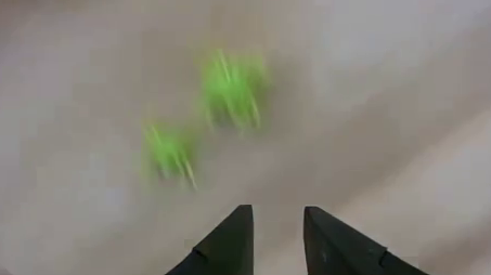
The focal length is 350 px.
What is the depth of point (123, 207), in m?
0.162
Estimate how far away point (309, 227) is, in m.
0.099
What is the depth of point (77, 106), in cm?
14.5
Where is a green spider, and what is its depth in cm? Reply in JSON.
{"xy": [234, 75], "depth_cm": 14.1}
